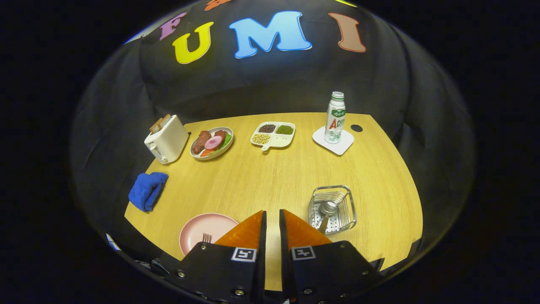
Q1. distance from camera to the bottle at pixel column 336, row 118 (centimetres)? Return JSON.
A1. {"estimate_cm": 36.1}

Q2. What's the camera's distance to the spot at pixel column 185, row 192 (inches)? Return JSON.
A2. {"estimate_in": 14.0}

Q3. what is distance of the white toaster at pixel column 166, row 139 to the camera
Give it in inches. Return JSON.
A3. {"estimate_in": 16.4}

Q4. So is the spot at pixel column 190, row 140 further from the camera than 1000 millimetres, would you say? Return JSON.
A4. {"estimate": false}

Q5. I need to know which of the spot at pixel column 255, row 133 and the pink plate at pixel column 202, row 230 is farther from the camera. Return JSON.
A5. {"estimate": "spot at pixel column 255, row 133"}

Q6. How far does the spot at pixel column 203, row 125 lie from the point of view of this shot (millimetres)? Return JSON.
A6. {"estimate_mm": 726}

